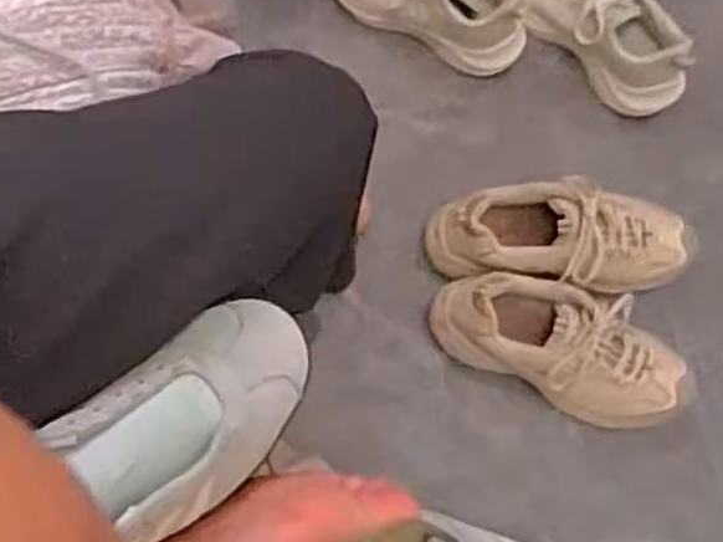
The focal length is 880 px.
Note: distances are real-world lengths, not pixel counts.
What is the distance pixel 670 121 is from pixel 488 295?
336 millimetres

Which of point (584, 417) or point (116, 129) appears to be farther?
point (584, 417)

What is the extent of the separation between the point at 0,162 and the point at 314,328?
0.53m

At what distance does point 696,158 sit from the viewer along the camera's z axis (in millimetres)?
1046

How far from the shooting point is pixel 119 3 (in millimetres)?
559

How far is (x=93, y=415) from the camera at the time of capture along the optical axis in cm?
41.1

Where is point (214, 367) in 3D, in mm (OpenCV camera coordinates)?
(-81, 52, 466)

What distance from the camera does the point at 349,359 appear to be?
94.1 cm

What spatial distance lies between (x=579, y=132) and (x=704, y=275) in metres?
0.20

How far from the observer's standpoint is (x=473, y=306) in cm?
88.6

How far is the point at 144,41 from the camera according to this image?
22.17 inches

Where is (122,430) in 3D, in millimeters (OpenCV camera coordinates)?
(-118, 78, 414)

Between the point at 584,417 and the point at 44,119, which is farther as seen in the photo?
the point at 584,417

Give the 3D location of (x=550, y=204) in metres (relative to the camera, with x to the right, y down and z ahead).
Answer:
(0.181, -0.064, 0.928)

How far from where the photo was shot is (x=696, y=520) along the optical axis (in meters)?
0.97

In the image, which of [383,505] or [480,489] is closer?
[383,505]

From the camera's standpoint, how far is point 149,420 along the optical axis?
428 mm

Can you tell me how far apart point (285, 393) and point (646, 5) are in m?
0.68

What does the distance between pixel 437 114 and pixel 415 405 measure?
1.081ft

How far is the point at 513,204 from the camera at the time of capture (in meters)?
0.95

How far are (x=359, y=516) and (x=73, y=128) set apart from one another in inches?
10.04
